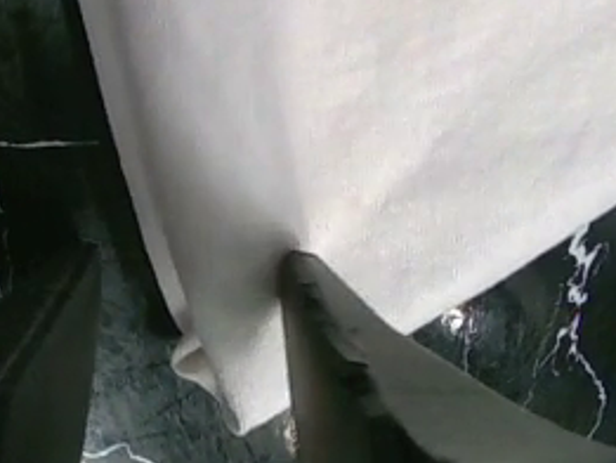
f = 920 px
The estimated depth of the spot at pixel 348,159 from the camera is 15.9 centimeters.
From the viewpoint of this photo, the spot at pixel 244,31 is 13.6 centimeters away.
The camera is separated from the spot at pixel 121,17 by 12.5 centimeters.
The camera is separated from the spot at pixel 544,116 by 18.5 centimeters.
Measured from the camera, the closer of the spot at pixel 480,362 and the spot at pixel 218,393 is the spot at pixel 218,393.
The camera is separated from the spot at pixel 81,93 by 13.6 centimeters.
